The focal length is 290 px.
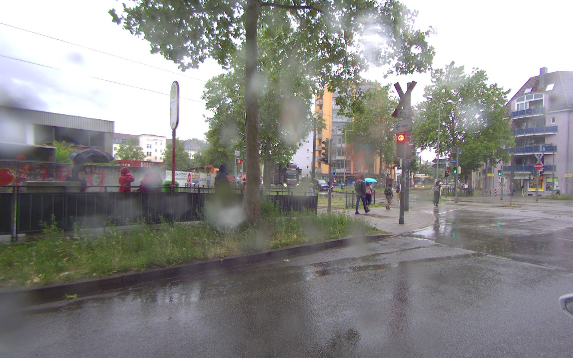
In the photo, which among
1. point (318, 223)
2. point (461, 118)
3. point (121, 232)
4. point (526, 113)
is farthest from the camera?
point (526, 113)

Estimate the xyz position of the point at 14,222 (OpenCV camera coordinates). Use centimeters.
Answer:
(-502, 72, 538)

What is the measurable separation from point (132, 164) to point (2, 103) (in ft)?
24.1

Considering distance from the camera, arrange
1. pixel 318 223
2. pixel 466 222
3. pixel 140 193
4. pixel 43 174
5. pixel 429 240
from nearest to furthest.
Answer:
1. pixel 140 193
2. pixel 429 240
3. pixel 318 223
4. pixel 466 222
5. pixel 43 174

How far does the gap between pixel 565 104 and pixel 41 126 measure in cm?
6047

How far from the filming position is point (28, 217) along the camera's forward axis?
553 centimetres

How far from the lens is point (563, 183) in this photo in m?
41.8

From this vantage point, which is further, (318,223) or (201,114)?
(201,114)

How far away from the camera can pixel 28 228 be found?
5.52m

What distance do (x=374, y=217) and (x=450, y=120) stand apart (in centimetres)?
3375

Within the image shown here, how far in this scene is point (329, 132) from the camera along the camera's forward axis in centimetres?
6703

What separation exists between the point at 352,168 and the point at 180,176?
49831 millimetres

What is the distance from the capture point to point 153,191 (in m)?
7.10

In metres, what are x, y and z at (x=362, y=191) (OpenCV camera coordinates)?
(3.42, 0.47, 13.65)

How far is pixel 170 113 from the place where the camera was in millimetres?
7405

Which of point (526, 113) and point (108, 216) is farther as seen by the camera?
point (526, 113)

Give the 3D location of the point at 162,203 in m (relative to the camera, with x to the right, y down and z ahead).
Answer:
(-3.09, 0.52, 7.18)

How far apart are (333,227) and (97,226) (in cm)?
567

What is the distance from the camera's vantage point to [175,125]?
7.53m

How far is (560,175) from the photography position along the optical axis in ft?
137

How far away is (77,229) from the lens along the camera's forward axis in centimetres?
584

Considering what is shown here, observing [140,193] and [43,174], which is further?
[43,174]

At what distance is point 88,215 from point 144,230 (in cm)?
115
